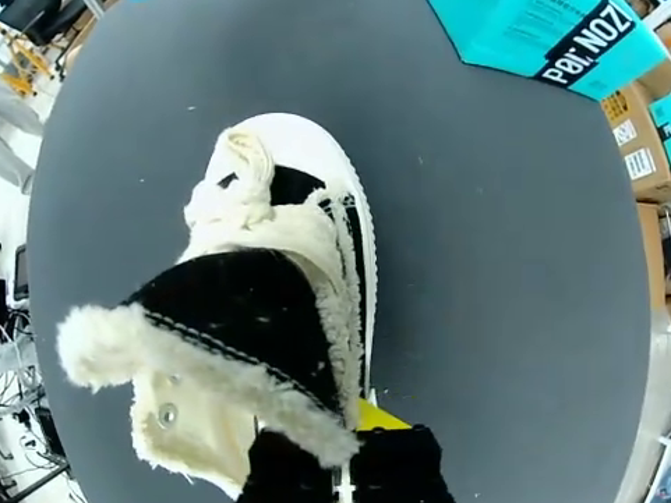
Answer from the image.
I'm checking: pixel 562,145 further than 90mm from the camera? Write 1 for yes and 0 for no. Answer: 1
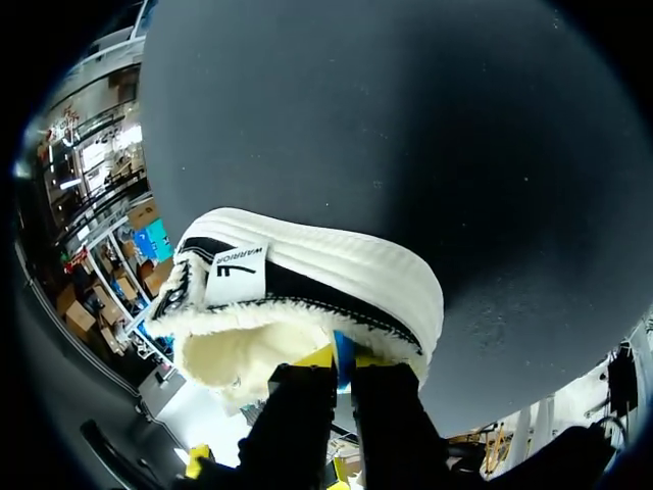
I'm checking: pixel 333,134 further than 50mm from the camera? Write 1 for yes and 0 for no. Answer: 1
